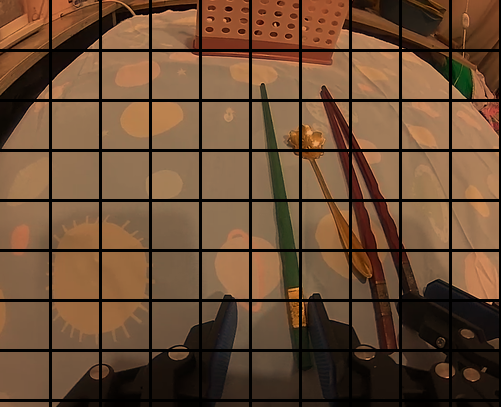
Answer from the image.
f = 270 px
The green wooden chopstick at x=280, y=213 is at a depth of 16cm.
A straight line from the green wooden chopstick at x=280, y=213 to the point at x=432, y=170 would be 16cm long.
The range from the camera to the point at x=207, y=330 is 9cm.
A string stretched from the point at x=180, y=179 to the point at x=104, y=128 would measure 9cm.
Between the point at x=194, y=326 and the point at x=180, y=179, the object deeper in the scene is the point at x=180, y=179.
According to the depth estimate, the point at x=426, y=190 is 19cm from the camera.
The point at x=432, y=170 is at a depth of 20cm.
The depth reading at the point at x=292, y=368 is 11cm.
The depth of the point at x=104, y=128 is 19cm.
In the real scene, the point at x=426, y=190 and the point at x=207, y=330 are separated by 19cm, point to point.
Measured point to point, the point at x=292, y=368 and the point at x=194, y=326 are 5cm apart.
